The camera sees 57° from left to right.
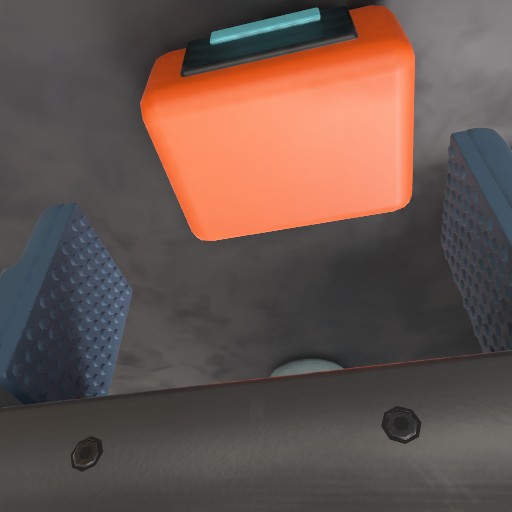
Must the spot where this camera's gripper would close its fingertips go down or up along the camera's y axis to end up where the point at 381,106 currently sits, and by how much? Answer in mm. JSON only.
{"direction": "up", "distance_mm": 38}

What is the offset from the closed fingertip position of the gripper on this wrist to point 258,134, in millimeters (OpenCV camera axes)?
(-2, -31, 25)

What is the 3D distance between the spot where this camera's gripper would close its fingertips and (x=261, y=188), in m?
0.044

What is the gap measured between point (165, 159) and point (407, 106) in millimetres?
82

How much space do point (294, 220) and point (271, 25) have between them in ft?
0.227

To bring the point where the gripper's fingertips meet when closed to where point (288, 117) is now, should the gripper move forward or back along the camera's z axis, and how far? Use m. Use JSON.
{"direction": "forward", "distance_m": 0.021}

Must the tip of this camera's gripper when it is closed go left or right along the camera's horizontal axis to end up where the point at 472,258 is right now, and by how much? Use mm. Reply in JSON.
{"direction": "right", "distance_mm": 46}

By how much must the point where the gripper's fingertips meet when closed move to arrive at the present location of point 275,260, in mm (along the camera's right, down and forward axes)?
(8, 12, 130)

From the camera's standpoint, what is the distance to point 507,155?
0.100 meters

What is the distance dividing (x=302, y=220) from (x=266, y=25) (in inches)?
2.76

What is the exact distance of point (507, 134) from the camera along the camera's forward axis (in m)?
0.204

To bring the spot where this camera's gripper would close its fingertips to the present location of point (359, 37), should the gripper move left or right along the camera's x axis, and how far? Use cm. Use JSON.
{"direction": "right", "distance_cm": 2.9}

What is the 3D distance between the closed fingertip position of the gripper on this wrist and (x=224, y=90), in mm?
47

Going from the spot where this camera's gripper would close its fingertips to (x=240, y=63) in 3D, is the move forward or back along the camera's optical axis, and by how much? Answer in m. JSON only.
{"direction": "forward", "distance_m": 0.019}

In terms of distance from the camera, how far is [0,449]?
70mm

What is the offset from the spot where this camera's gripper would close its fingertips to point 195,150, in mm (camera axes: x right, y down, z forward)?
(-24, -27, 30)

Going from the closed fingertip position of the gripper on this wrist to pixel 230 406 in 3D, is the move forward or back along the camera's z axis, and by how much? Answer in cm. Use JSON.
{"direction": "back", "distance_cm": 6.5}

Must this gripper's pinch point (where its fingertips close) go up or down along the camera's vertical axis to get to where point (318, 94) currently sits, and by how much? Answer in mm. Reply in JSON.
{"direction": "up", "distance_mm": 41}

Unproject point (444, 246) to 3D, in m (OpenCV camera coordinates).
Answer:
(0.053, -0.003, 0.133)

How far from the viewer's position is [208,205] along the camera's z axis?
0.178 m
